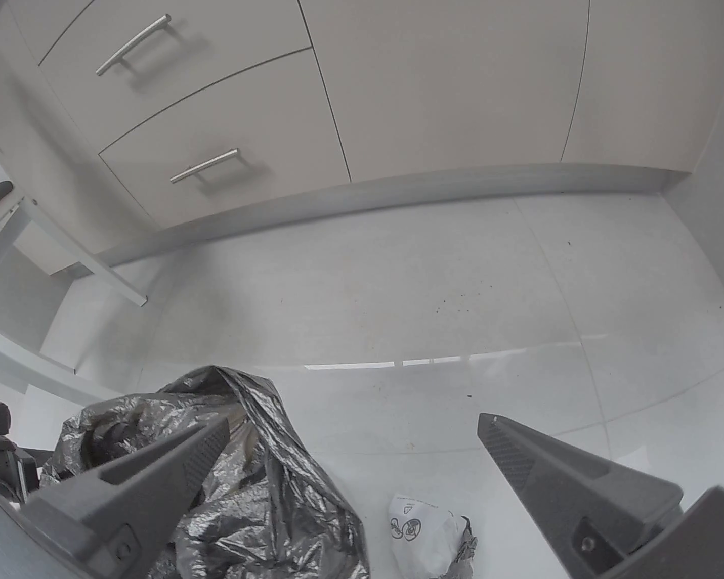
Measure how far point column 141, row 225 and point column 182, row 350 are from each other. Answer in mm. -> 320
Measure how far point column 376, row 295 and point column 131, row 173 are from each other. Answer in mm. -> 529
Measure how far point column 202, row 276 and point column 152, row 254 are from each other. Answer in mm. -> 303
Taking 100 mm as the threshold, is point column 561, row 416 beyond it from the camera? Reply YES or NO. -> YES
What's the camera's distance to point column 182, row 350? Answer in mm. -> 442
